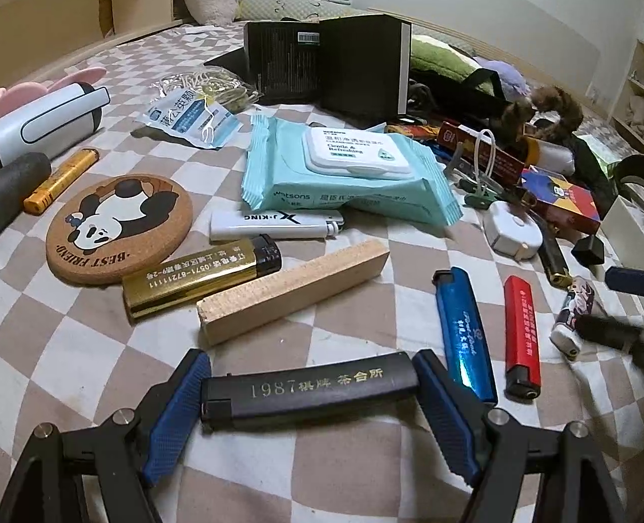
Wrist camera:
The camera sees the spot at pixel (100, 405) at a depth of 0.086m.
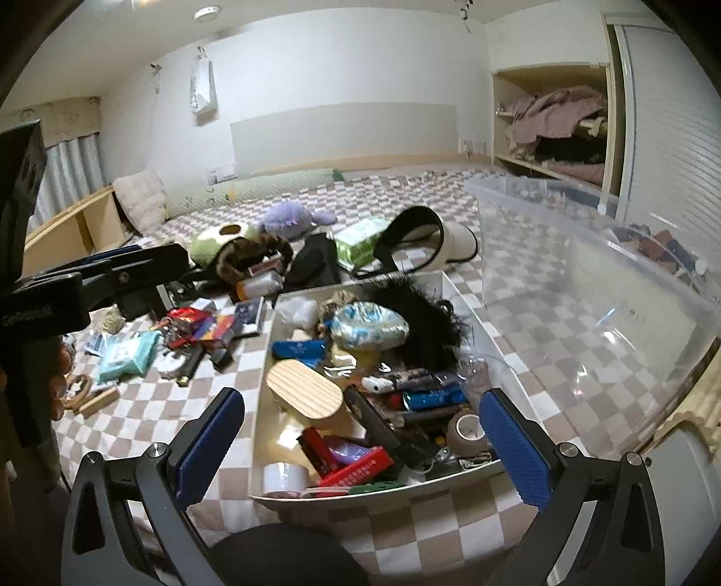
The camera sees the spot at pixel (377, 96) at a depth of 1.049m.
